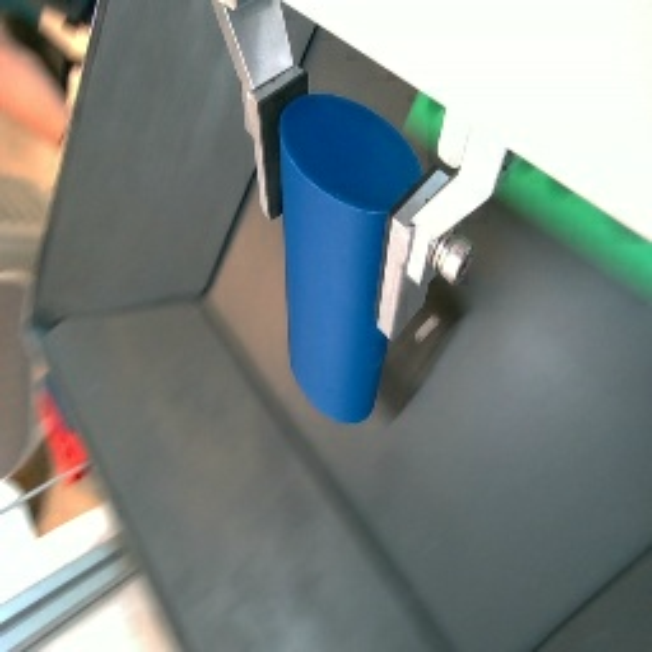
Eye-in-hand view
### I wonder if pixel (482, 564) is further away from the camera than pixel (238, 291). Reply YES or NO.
NO

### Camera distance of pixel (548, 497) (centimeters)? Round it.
37 cm

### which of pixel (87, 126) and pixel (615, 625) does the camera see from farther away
pixel (87, 126)

